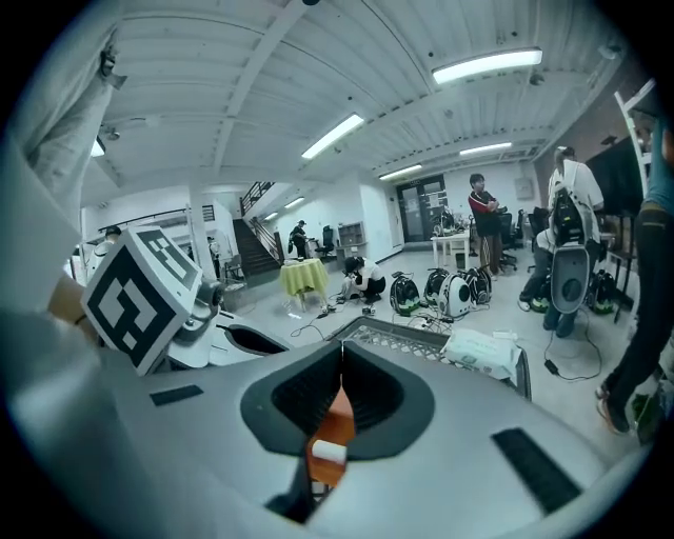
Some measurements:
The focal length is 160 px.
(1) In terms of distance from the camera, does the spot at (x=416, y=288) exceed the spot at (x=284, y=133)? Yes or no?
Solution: No.
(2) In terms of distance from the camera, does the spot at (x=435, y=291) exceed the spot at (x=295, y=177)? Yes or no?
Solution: No.
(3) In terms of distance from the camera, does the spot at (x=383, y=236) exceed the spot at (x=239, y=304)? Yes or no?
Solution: Yes.
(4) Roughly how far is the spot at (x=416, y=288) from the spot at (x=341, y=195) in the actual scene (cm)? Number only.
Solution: 383
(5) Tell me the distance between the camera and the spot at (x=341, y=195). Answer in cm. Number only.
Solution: 467
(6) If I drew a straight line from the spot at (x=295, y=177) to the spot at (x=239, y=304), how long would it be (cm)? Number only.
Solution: 342
